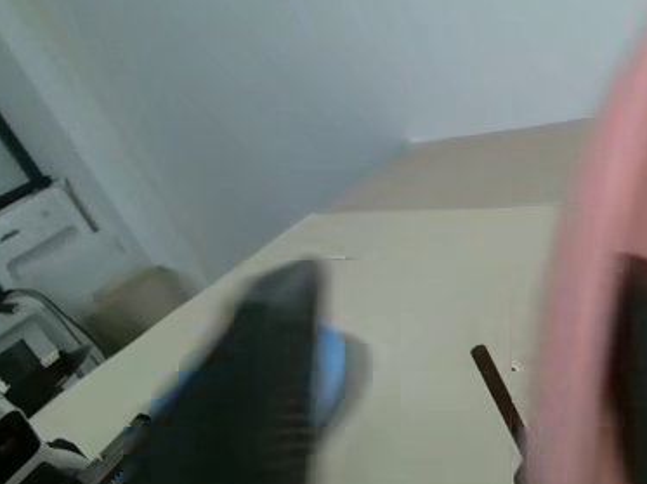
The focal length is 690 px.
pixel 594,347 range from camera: 7.3 centimetres
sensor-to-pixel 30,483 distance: 32.2 centimetres
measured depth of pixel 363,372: 51.7 centimetres
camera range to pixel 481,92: 86.3 centimetres
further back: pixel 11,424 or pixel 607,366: pixel 11,424
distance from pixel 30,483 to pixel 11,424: 3.5 centimetres
